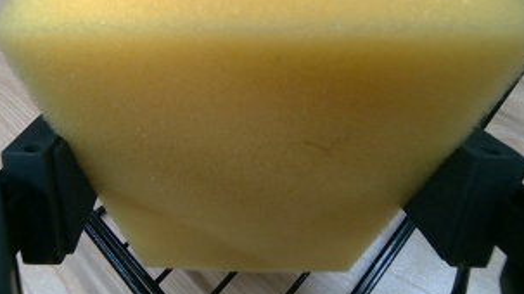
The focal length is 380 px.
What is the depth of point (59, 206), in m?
0.068
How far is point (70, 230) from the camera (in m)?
0.070
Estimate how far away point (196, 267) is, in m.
0.113
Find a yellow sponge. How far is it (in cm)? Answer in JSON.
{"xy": [277, 101], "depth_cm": 4.7}
